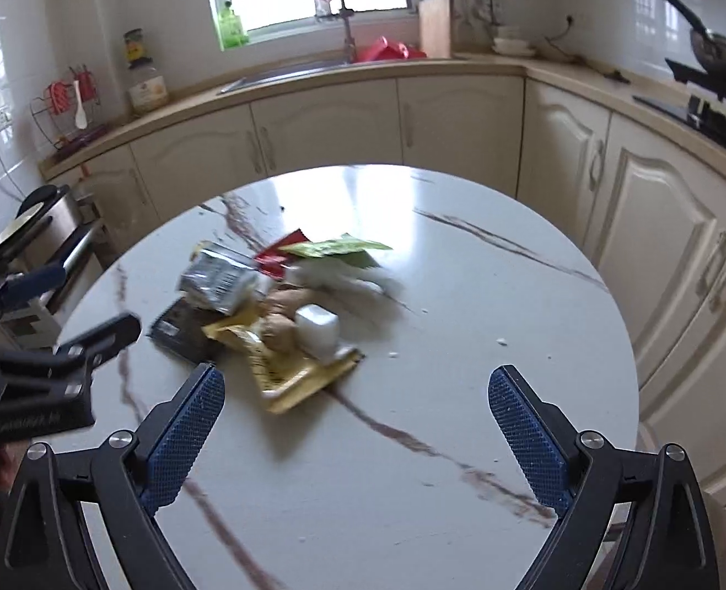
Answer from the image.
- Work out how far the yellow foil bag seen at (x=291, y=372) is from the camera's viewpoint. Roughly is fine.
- About 8 inches from the camera.
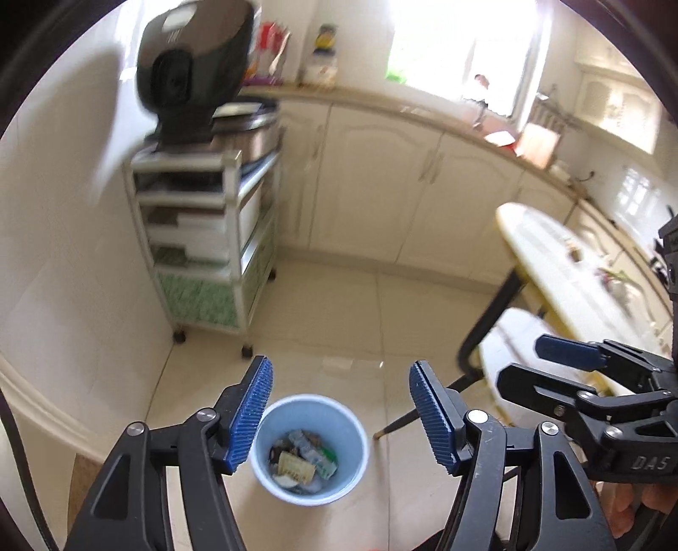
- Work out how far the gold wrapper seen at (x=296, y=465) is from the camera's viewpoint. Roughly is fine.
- About 22 inches from the camera.
